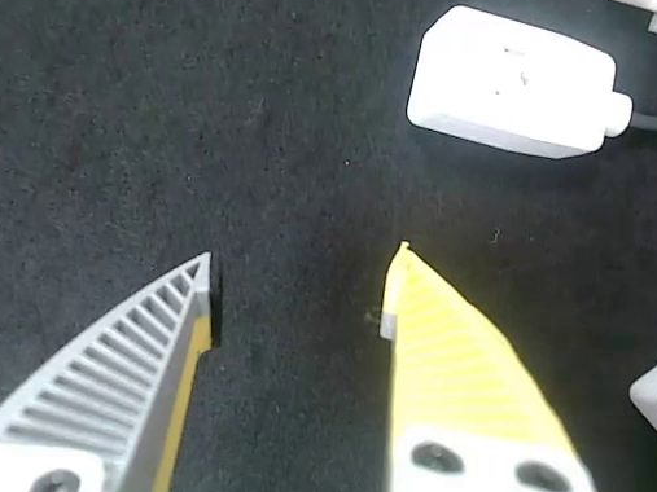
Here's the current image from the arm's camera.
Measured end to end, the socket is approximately 6.4 centimetres.
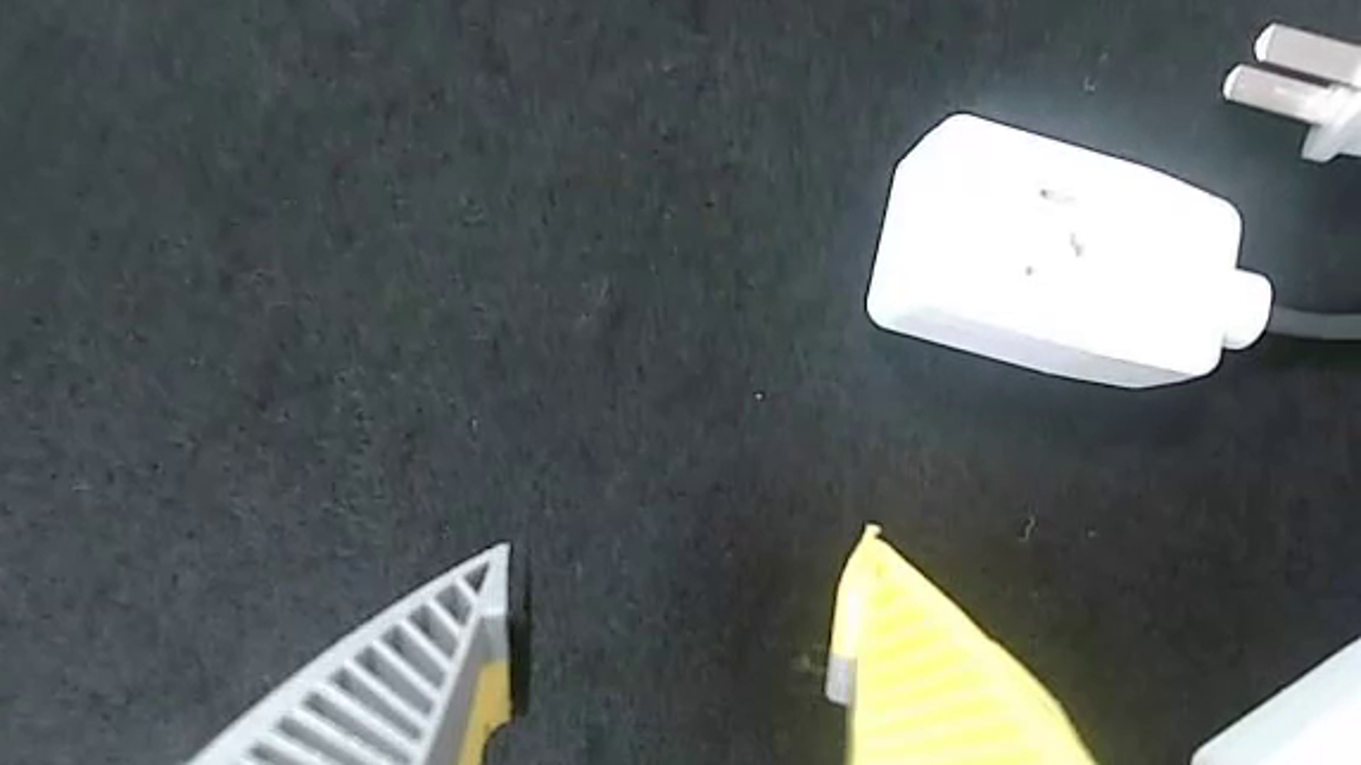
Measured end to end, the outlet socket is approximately 5.8 centimetres.
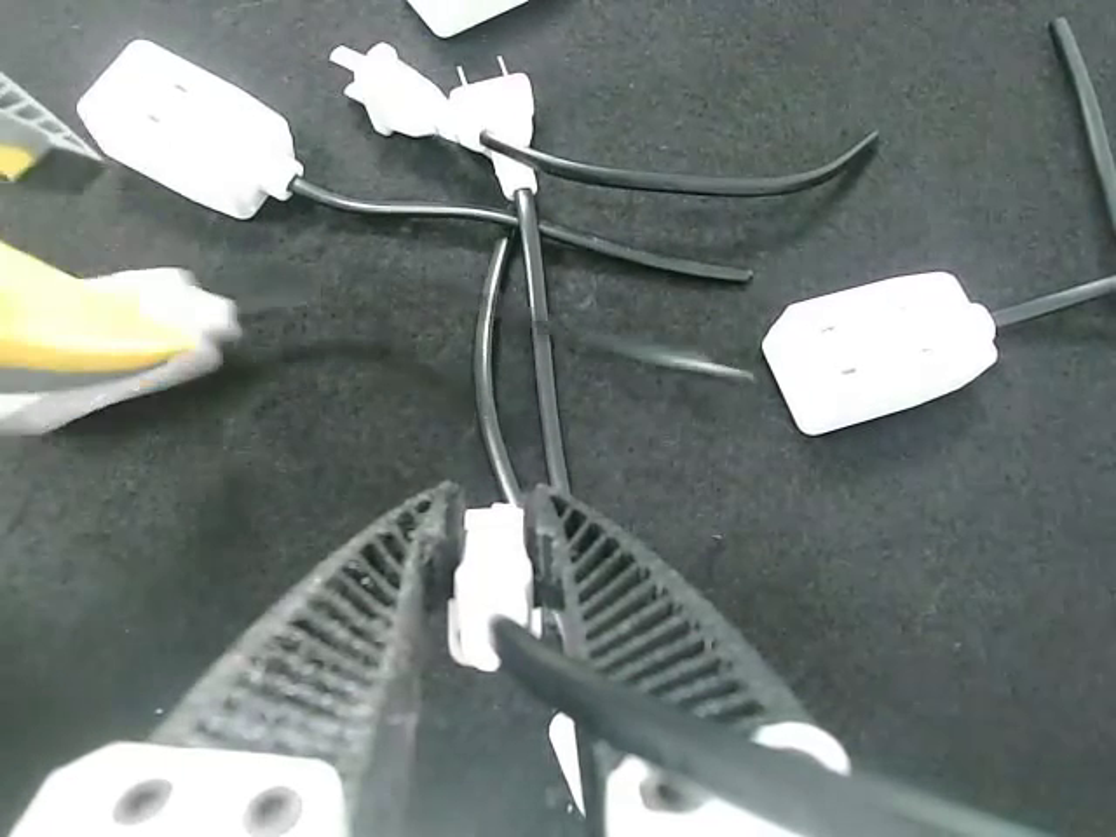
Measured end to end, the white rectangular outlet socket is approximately 5.4 centimetres.
